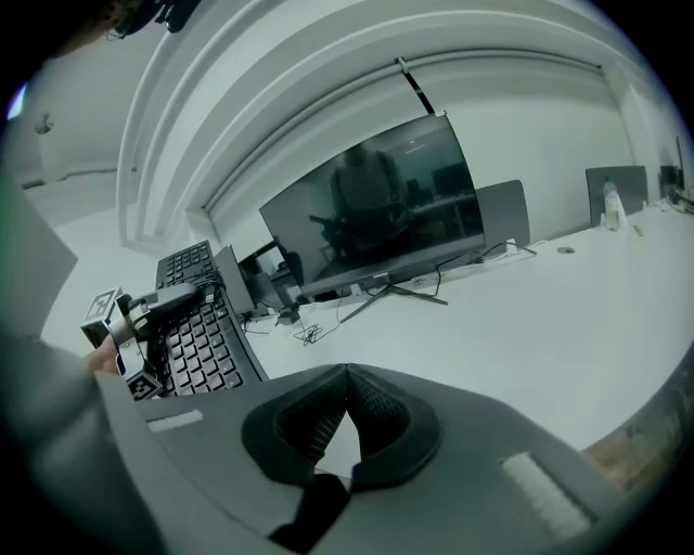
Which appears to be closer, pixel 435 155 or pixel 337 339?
pixel 435 155

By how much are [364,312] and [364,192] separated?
38.7cm

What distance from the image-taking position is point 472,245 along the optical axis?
39.4 centimetres

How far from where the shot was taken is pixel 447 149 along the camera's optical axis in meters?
0.310

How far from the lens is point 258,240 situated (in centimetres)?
115.1

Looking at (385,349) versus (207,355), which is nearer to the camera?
(207,355)

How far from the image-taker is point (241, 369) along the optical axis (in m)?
0.165

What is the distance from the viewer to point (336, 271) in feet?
1.817

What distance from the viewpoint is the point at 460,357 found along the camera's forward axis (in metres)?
0.258

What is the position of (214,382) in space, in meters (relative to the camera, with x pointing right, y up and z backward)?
(-0.161, -0.124, -0.145)

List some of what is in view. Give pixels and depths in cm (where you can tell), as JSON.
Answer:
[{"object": "cables", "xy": [309, 333]}, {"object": "monitor", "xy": [375, 205], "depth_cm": 42.8}, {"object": "keyboard", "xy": [201, 335], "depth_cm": 17.7}, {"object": "table", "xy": [521, 315]}]

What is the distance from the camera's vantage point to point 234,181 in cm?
102.8

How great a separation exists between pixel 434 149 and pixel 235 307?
1178mm

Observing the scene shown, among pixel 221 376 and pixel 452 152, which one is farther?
pixel 452 152

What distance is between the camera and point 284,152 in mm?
857

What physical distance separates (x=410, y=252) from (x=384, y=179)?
215 millimetres

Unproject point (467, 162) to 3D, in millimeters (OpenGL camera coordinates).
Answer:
(599, 587, -603)

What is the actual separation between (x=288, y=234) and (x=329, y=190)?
0.689 ft
